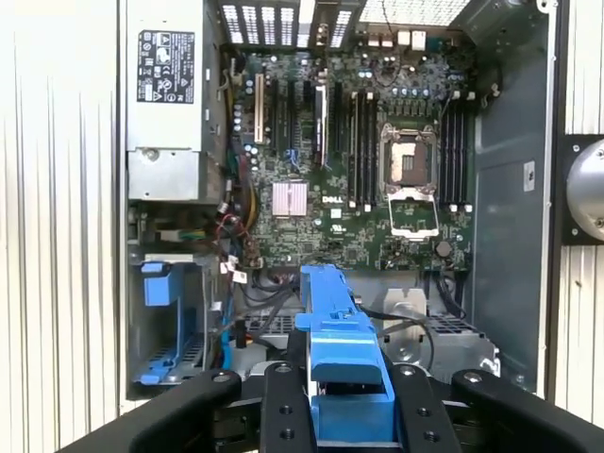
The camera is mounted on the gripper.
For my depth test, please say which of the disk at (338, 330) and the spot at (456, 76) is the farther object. spot at (456, 76)
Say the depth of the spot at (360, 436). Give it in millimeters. 95
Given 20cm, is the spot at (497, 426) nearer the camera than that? yes
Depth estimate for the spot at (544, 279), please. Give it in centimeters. 36.1
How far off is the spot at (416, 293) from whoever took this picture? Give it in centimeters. 42.2
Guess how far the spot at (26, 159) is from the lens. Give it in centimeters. 48.6
